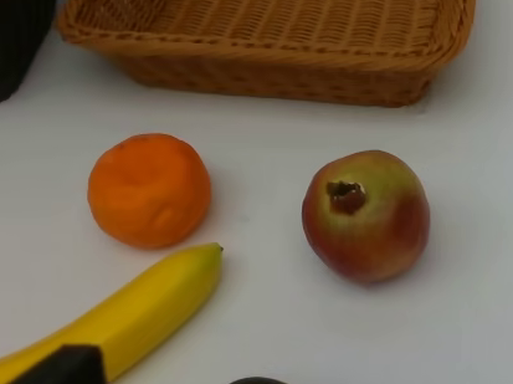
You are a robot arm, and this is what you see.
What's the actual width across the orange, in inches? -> Around 3 in, I'd say.
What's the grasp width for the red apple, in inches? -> About 3 in.
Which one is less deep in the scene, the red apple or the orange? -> Looks like the red apple.
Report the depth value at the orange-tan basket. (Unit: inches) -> That's 25 in.
